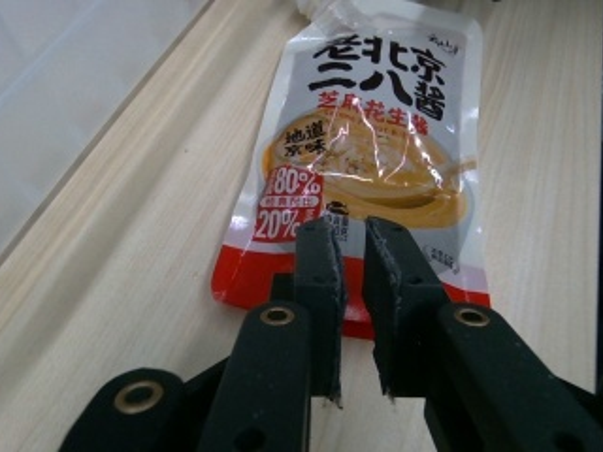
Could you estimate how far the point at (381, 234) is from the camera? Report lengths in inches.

Somewhere near 3.7 inches.

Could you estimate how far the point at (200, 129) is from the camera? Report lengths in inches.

Somewhere near 6.7 inches.

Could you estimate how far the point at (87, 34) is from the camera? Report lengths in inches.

Somewhere near 4.9 inches.

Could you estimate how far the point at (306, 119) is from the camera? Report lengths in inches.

Somewhere near 6.2 inches.

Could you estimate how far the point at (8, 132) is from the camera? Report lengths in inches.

Somewhere near 4.4 inches.

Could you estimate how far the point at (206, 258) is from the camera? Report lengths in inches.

Somewhere near 5.7 inches.

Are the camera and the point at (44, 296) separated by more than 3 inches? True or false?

true

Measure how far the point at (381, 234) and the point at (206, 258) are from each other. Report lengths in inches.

~2.9 inches

